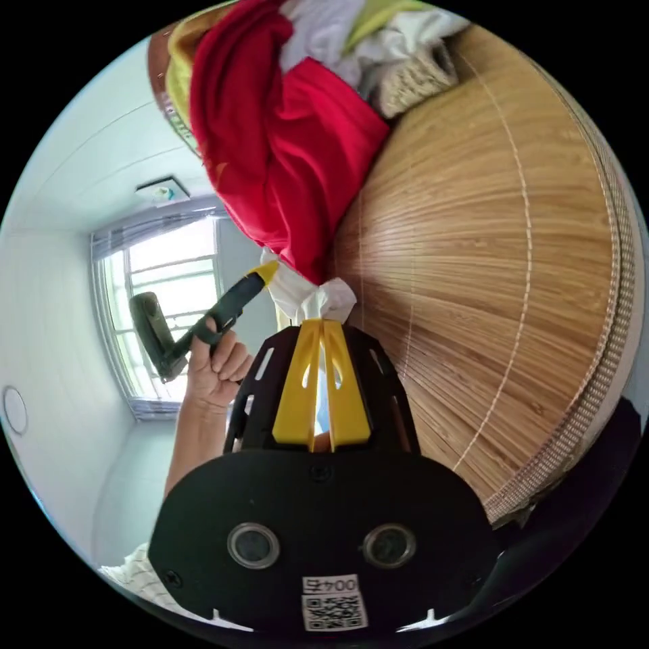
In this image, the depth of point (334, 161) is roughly 16.8 centimetres.
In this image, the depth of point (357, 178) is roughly 18.2 centimetres.
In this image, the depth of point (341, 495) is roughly 3.9 centimetres.
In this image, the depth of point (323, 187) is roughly 20.9 centimetres.
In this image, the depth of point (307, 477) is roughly 4.3 centimetres.
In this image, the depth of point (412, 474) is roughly 4.2 centimetres.
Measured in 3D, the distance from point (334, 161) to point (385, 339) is 21.4 centimetres.
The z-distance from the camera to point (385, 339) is 20.5 centimetres.
